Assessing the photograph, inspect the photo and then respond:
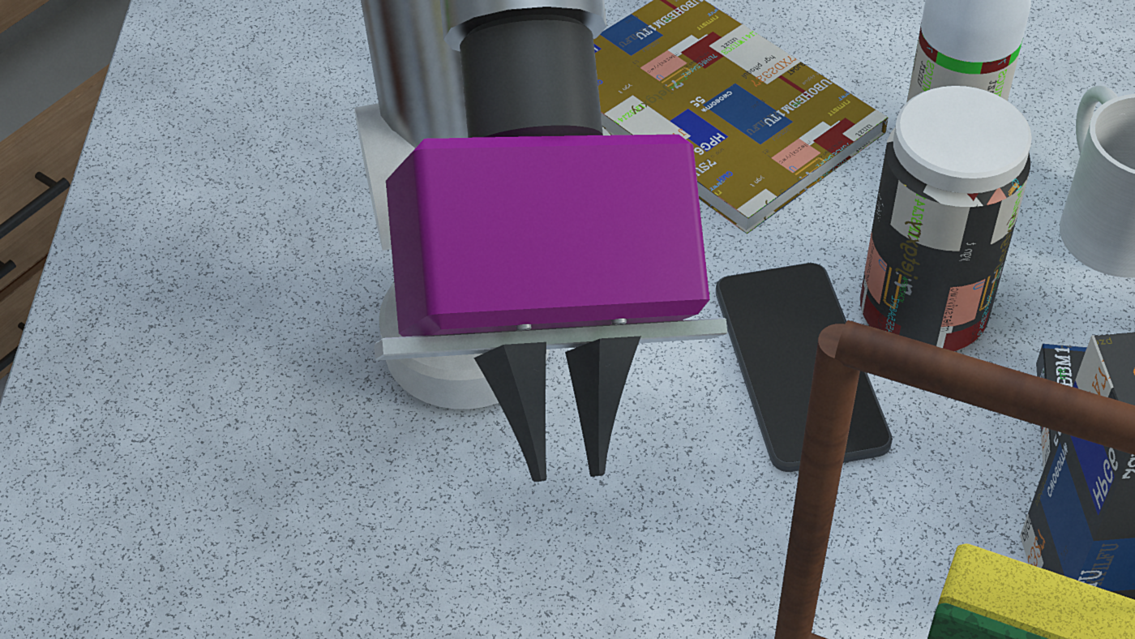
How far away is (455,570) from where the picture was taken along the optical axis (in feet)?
2.756

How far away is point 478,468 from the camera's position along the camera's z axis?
2.894 ft

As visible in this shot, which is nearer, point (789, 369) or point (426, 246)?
point (426, 246)

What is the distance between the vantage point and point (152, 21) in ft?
3.753

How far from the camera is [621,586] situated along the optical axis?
0.831 metres

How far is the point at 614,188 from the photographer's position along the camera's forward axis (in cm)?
53.4

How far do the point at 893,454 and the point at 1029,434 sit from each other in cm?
7.9

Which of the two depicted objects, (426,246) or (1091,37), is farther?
(1091,37)

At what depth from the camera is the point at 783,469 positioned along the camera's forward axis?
0.872 metres

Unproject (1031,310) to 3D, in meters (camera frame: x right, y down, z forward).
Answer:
(0.279, -0.005, 0.944)

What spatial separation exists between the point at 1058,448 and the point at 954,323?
142 millimetres

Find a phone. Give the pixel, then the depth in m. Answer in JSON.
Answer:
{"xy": [785, 358], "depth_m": 0.916}

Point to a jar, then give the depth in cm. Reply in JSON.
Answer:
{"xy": [945, 215], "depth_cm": 83.0}

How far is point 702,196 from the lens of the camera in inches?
39.76

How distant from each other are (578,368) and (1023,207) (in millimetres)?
537

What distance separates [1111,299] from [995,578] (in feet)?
1.488

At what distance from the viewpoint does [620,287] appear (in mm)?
530

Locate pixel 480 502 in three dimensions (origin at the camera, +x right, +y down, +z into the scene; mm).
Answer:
(-48, 101, 868)
